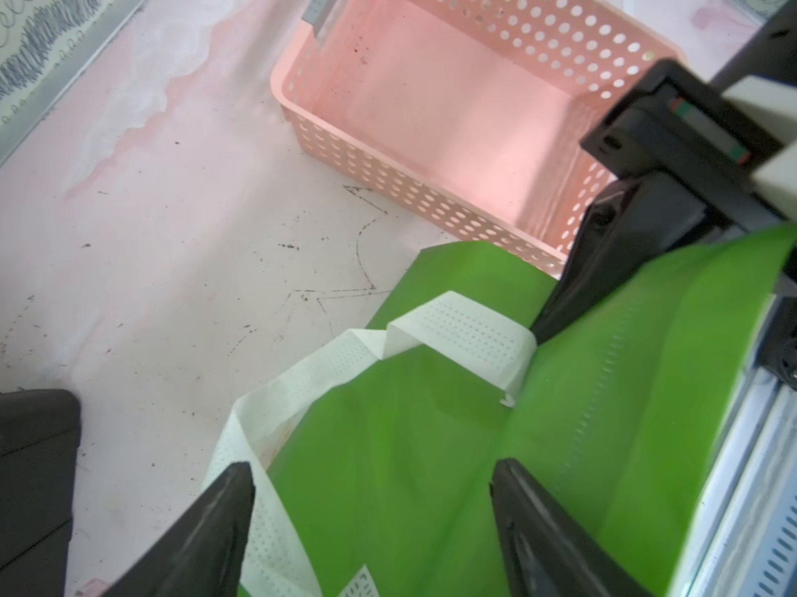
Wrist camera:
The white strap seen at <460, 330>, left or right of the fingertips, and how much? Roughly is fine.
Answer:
right by 4cm
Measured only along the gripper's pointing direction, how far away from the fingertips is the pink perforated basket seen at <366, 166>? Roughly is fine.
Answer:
24cm
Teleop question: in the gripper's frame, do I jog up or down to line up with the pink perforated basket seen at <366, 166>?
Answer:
up
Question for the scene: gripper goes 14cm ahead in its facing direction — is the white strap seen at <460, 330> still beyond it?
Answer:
no
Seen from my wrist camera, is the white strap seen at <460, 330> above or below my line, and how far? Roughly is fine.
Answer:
up by 1cm
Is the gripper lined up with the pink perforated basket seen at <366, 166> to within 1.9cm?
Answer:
no
